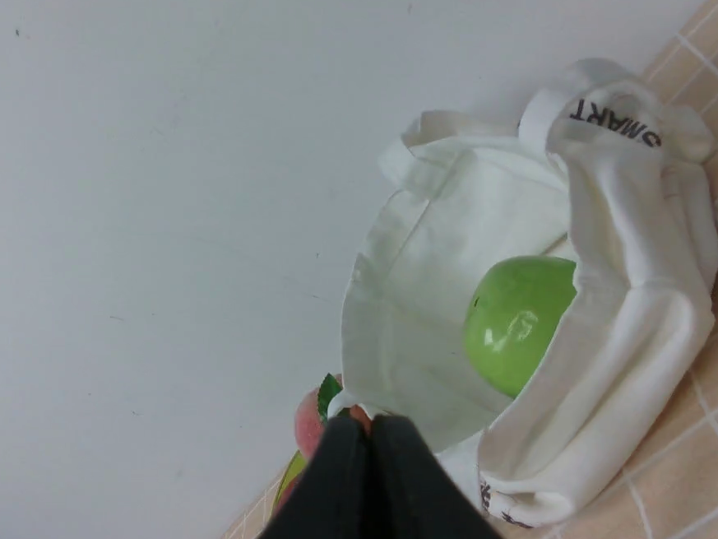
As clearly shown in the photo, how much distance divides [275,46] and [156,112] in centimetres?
11.1

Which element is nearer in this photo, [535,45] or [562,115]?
[562,115]

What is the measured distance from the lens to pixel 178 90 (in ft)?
1.89

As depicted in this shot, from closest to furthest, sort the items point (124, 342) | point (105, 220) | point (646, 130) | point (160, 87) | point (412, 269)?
point (646, 130) → point (412, 269) → point (160, 87) → point (105, 220) → point (124, 342)

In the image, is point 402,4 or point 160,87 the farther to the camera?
point 160,87

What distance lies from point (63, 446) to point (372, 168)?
0.47 meters

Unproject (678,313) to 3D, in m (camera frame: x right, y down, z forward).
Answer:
(0.132, 0.018, 0.311)

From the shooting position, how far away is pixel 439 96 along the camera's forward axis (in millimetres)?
570

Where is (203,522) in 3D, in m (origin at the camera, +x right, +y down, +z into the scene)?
(-0.180, 0.293, 0.861)

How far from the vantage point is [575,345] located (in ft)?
1.04

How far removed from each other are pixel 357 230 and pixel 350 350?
18.2cm

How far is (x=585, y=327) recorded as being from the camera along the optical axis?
31.6cm

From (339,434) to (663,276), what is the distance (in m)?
0.24

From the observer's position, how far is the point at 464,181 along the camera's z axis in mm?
484

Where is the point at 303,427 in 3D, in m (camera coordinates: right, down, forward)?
(-0.043, 0.123, 0.577)

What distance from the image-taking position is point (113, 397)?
0.76 metres

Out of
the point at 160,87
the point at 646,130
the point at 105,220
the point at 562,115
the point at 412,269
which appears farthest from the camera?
the point at 105,220

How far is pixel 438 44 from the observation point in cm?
55.0

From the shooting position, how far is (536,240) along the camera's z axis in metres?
0.48

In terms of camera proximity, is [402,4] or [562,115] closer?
[562,115]

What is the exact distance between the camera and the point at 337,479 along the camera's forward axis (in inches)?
3.66

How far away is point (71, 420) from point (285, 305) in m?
0.28

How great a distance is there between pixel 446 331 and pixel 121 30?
12.77 inches
